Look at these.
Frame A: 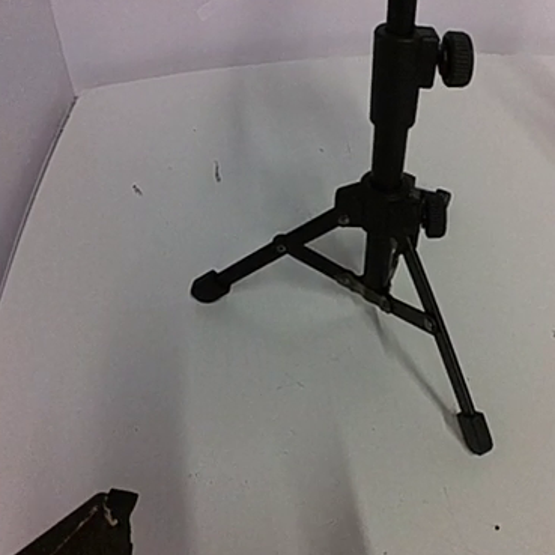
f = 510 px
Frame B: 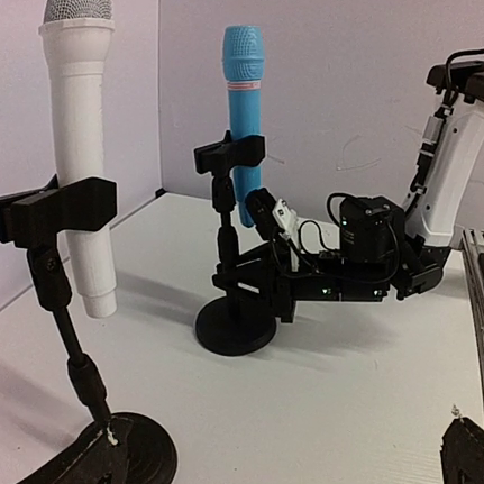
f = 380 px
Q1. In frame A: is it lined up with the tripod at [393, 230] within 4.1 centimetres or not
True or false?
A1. true

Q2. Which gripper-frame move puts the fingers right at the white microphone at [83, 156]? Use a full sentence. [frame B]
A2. For the tool tip to get to the white microphone at [83, 156], move it 12.6 centimetres left, 5.0 centimetres up and 15.4 centimetres forward.

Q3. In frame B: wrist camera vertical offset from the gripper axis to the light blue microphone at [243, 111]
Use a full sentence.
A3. The up/down offset of the light blue microphone at [243, 111] from the tool axis, in the gripper's own frame, is 5.5 centimetres up.

